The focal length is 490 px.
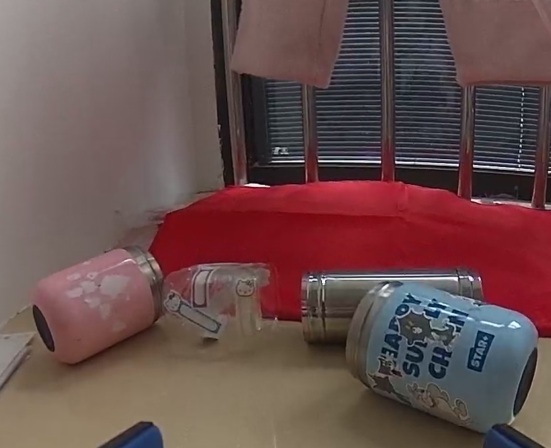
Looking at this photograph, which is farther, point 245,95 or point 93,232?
point 245,95

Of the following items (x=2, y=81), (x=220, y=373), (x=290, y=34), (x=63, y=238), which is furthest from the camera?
(x=290, y=34)

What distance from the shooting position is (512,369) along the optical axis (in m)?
0.257

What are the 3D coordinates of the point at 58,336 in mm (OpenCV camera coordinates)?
(-191, 90, 394)

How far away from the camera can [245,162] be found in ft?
3.001

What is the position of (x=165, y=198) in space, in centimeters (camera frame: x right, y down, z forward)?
(-20.8, -5.2, 91.8)

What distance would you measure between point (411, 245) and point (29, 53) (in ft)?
1.775

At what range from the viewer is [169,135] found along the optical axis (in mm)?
923

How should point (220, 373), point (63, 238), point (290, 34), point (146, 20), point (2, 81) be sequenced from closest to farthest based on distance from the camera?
point (220, 373)
point (2, 81)
point (63, 238)
point (290, 34)
point (146, 20)

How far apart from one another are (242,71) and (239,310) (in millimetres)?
491

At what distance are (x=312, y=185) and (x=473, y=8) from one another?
0.380 meters

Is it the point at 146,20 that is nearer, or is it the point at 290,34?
the point at 290,34

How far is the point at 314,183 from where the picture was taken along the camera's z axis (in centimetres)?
81.3

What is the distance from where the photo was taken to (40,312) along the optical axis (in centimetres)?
39.9

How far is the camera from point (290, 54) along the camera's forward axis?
2.334 ft

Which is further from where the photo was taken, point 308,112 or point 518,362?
point 308,112

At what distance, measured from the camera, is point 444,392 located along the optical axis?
0.277m

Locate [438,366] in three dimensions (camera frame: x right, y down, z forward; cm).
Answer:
(9.9, 8.6, 28.0)

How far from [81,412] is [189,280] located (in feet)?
0.489

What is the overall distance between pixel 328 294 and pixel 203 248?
258mm

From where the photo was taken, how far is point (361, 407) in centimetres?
33.6

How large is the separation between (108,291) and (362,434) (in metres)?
0.251

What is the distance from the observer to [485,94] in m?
0.813
